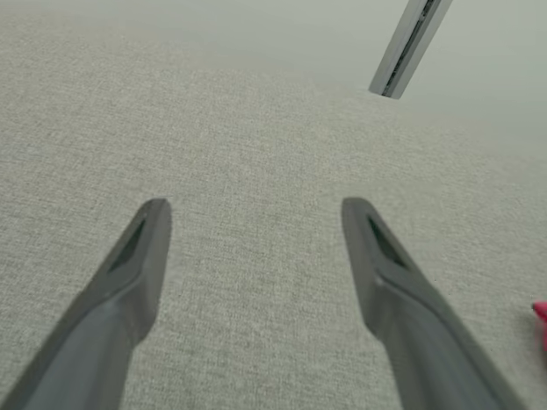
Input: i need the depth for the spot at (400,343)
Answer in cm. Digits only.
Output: 7.5
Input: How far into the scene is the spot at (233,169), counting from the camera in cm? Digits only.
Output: 26.5
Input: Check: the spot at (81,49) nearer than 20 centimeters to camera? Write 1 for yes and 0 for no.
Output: 0
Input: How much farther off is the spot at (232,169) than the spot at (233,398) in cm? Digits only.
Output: 9.9
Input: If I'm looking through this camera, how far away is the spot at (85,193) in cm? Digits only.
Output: 21.8
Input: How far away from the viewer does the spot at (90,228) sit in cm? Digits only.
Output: 20.2
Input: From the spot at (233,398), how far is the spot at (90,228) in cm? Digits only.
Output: 10.1
